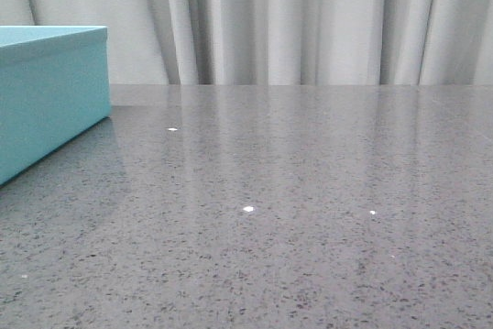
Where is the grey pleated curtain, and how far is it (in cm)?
(161, 34), 78.8 cm
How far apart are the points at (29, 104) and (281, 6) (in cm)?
44.9
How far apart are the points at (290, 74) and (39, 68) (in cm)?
43.1
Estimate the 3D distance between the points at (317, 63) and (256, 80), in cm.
12.4
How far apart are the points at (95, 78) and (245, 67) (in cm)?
33.9
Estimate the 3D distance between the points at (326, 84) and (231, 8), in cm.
20.0
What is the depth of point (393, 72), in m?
0.765
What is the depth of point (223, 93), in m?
0.769
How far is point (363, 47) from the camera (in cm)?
72.4
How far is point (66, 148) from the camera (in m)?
0.439
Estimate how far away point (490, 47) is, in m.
0.787
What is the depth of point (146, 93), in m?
0.753
